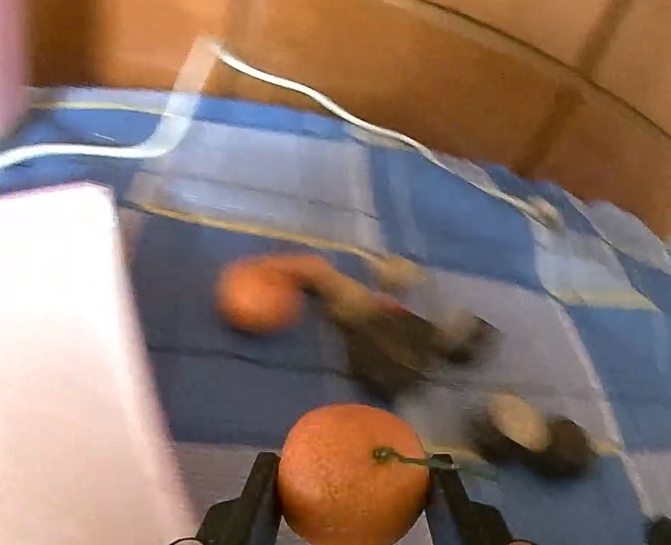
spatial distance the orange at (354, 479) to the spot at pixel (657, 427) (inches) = 14
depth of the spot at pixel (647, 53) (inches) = 17
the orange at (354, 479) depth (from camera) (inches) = 4
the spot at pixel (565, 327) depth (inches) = 14
